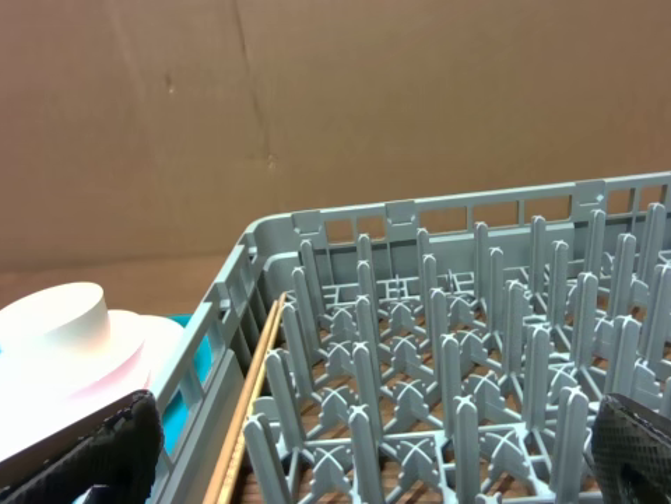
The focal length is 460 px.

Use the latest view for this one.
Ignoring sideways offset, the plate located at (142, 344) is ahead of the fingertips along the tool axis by 22.6 cm.
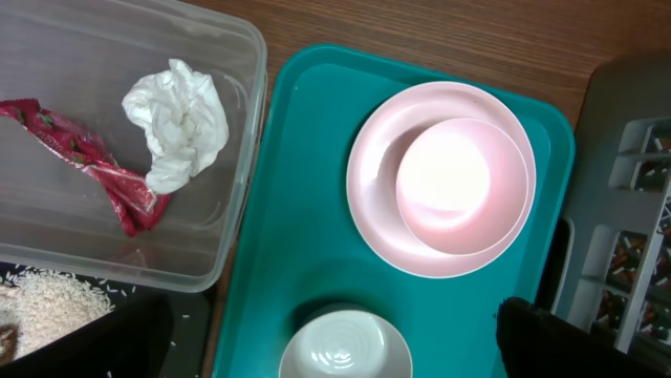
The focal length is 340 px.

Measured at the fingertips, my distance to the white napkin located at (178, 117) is 22.9 cm.
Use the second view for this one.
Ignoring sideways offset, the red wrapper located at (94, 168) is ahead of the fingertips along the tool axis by 18.2 cm.
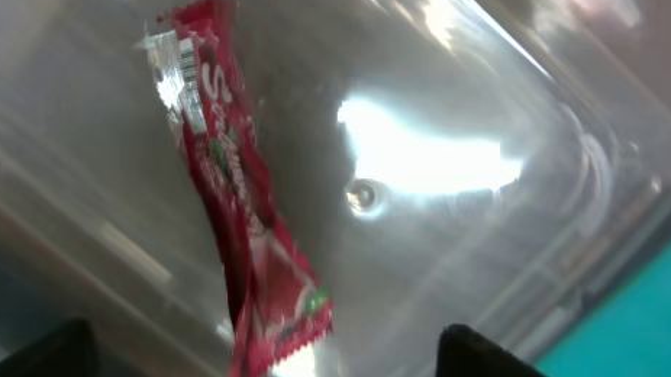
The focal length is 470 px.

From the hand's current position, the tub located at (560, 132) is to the right.
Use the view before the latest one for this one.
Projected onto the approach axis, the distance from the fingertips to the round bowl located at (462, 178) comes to 24.0 cm.
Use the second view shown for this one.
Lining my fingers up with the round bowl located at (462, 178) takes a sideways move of 12.6 cm to the right.
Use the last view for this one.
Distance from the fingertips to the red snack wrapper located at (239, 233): 5.3 cm.
